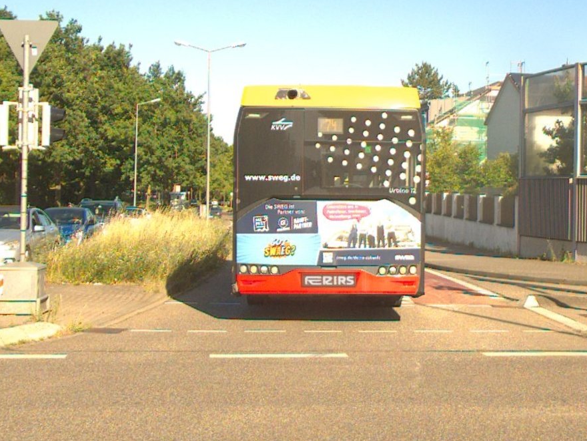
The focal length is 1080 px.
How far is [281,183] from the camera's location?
13.7 metres

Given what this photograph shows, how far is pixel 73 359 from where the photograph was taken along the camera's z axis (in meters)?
11.4

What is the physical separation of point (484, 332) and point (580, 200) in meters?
17.3

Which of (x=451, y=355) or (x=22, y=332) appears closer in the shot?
(x=451, y=355)

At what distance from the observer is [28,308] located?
49.1 feet

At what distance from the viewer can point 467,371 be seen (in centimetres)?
1035

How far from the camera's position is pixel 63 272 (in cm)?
1985

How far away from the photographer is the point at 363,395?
29.5 feet

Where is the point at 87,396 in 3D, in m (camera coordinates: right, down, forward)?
(-1.70, 1.37, 9.05)

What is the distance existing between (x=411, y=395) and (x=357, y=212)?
4997 mm

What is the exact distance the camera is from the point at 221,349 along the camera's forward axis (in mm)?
12280

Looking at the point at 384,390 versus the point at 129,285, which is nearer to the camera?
the point at 384,390

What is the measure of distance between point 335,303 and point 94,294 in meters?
5.69

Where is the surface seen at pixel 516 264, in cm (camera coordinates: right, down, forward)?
(659, 125, 3158)

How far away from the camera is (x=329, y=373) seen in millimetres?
10360

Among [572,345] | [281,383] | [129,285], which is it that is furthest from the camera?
[129,285]

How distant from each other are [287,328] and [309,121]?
8.74 ft

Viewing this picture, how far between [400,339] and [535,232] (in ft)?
68.6

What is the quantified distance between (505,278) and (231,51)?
26868 millimetres

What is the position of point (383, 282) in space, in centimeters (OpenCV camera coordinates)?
(115, 75, 1372)

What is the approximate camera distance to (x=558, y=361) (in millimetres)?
11117

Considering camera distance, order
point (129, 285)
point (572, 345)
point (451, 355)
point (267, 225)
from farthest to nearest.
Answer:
point (129, 285), point (267, 225), point (572, 345), point (451, 355)

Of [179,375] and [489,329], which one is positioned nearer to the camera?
[179,375]
